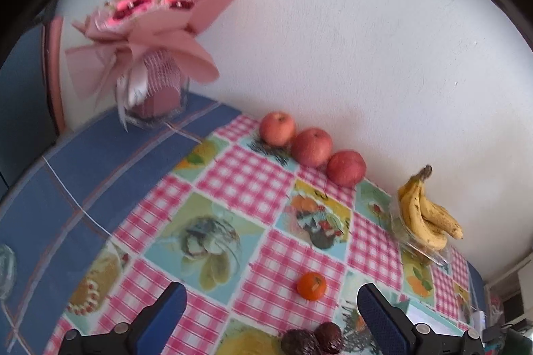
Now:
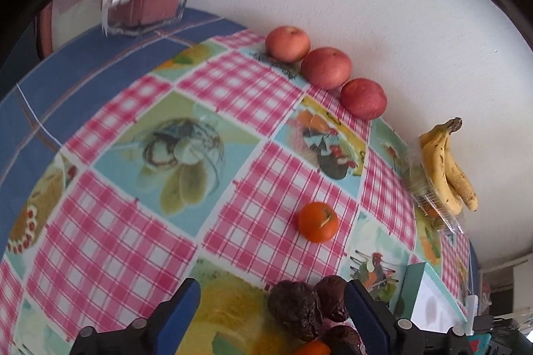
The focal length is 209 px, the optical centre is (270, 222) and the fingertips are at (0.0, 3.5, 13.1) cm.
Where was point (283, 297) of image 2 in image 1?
[290, 340]
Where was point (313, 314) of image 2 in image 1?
[313, 349]
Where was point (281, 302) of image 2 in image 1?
[289, 343]
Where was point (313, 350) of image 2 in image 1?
out of view
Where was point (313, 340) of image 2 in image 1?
out of view
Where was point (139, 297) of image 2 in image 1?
[191, 346]
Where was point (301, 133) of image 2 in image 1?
[295, 217]
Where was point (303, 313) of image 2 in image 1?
[305, 349]
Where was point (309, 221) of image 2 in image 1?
[305, 287]
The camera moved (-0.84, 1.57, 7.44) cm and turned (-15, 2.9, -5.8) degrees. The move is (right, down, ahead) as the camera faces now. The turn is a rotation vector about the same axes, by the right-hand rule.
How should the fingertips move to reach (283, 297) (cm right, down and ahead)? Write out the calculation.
Match in image 1: (290, 340)
Lens distortion: too large to triangulate
Estimated depth ≈ 13.4 cm
Right of the camera ≈ 0.8 cm
Down from the camera ≈ 5.1 cm
Offset = (right, down, depth) - fingertips = (0.8, 5.1, 13.4) - (0.0, 3.5, 13.1) = (0.8, 1.6, 0.3) cm
Would the fingertips close on that exact spot? maybe
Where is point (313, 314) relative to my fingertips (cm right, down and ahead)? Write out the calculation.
Match in image 1: (313, 349)
Lens distortion: too large to triangulate
Estimated depth ≈ 13.7 cm
Right of the camera ≈ 3.0 cm
Down from the camera ≈ 6.5 cm
Offset = (right, down, depth) - fingertips = (3.0, 6.5, 13.7) - (0.0, 3.5, 13.1) = (3.0, 3.0, 0.6) cm
Would the fingertips close on that exact spot? no
